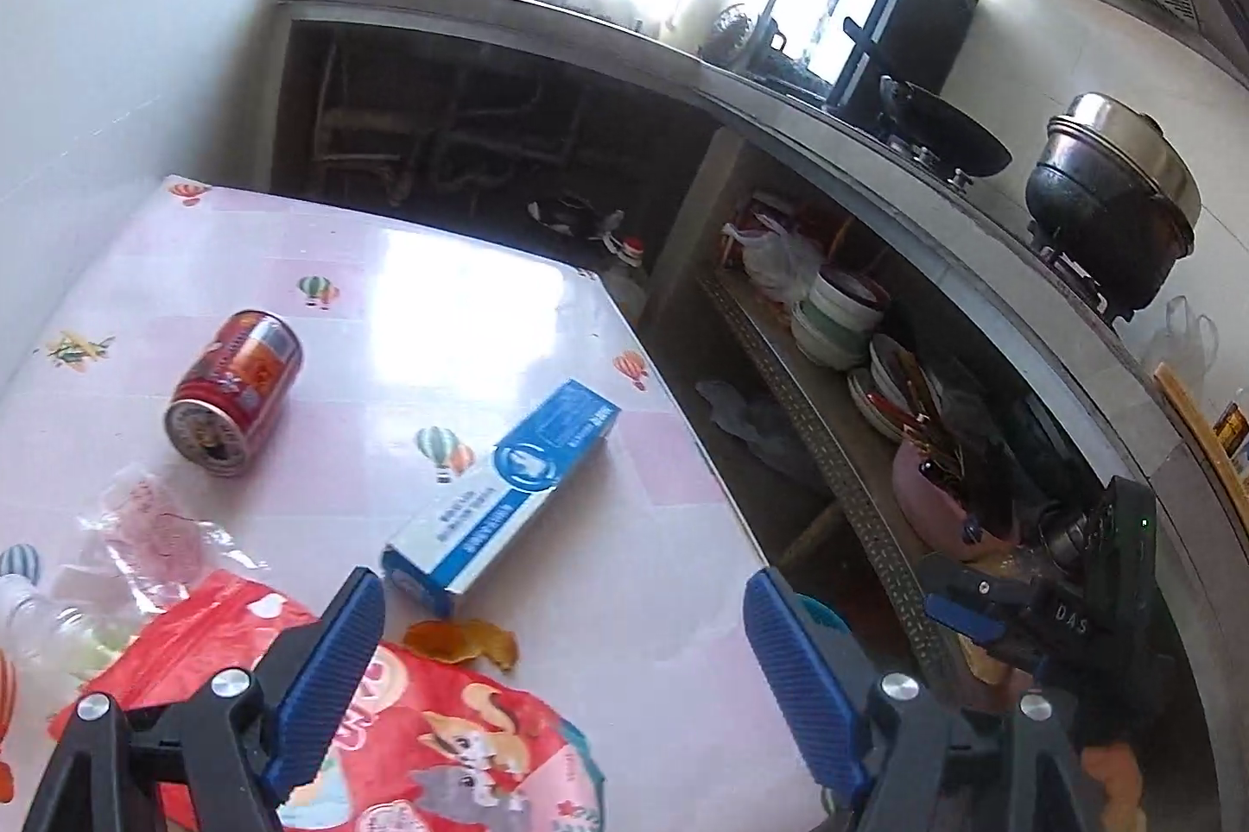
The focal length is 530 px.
I'm trying to tell which is farther from the camera, the red snack bag seen at (450,804) or the red can seen at (224,407).
red can
Quick one: depth of the blue-and-white box seen at (445,547) (cm)?
26.1
Could you tell me the width of the blue-and-white box seen at (445,547) (cm)?
4.5
